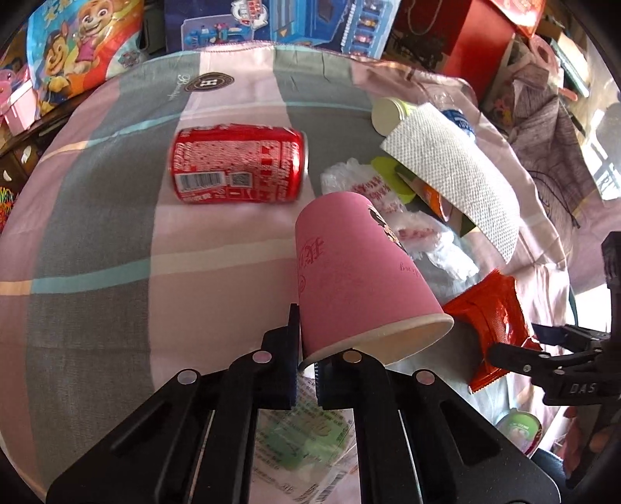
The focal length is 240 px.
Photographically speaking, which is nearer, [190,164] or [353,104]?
[190,164]

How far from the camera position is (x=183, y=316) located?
5.23 inches

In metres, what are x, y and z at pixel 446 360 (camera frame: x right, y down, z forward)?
(0.109, 0.083, 0.143)

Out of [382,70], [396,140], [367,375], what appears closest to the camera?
[367,375]

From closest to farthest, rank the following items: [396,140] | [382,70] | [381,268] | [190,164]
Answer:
[381,268] → [190,164] → [396,140] → [382,70]

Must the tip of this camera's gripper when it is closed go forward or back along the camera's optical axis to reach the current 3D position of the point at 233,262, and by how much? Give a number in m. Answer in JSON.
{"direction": "forward", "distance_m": 0.026}

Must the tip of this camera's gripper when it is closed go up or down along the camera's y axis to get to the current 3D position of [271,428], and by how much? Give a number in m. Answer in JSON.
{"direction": "down", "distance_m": 0.049}

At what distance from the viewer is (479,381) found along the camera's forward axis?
12.9 cm

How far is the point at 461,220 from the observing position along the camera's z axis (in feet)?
0.670

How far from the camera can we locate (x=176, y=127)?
222mm

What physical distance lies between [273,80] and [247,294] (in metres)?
0.343

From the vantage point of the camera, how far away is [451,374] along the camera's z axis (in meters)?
0.138

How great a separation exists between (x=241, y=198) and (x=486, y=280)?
20.6 cm

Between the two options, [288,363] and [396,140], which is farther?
[396,140]

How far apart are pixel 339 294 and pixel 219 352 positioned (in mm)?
87

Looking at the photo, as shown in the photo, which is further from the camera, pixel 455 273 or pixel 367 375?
pixel 455 273

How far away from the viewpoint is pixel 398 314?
71 millimetres

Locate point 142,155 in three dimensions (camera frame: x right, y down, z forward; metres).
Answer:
(-0.170, -0.102, 0.196)

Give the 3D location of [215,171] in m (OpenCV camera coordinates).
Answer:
(-0.056, -0.052, 0.140)

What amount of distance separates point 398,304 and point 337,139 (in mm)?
223

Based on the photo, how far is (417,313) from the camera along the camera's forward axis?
2.79 inches

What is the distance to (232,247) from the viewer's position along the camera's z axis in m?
0.161

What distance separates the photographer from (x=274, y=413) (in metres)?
0.096

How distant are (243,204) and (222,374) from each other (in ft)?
0.446

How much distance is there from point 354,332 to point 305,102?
31.1 cm

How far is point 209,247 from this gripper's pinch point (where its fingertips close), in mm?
81

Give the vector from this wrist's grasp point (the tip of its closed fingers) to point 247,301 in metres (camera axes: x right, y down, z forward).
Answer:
(-0.035, -0.003, 0.014)
